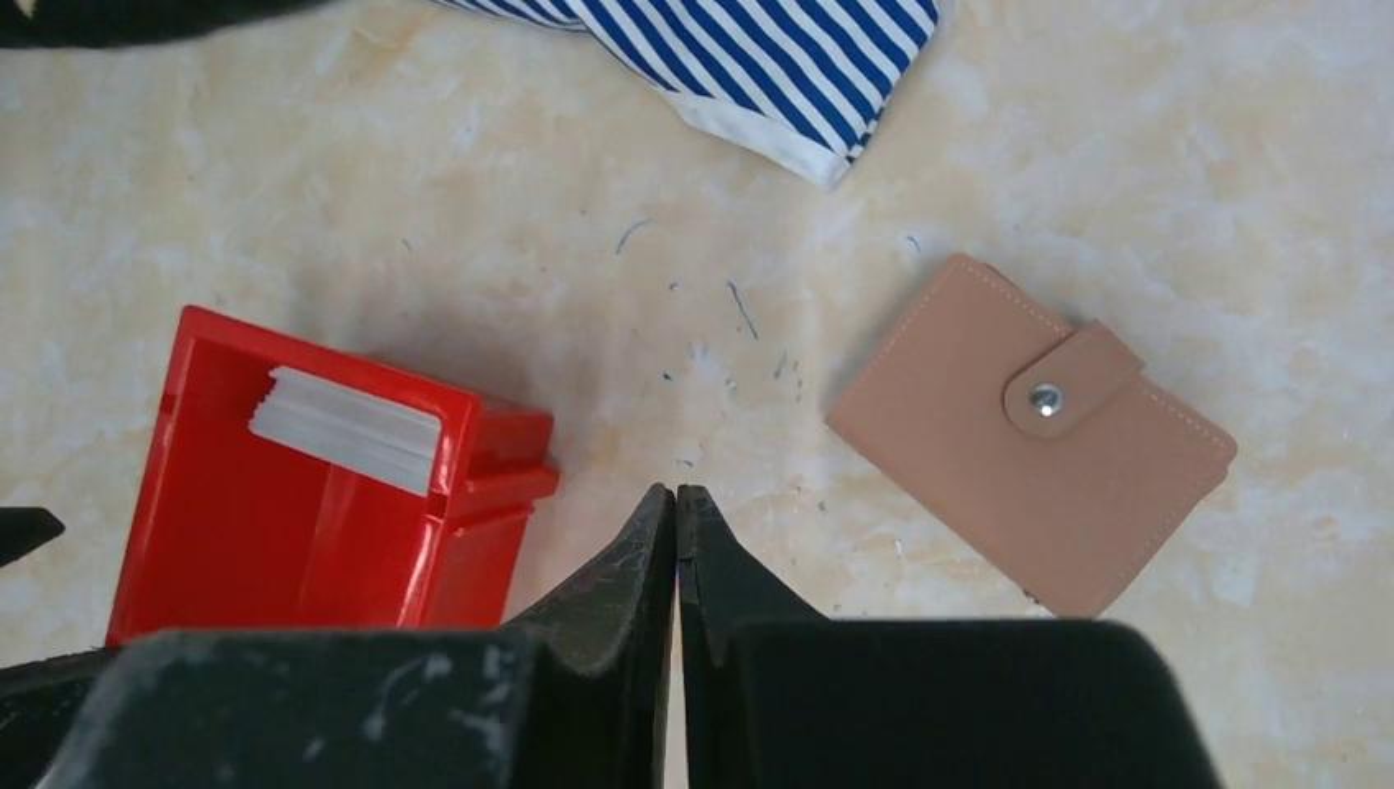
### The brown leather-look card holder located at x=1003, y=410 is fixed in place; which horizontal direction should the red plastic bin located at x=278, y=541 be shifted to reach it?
right

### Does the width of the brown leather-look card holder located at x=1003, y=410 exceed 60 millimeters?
yes

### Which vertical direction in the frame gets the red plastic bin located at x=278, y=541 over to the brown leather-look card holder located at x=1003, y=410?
up

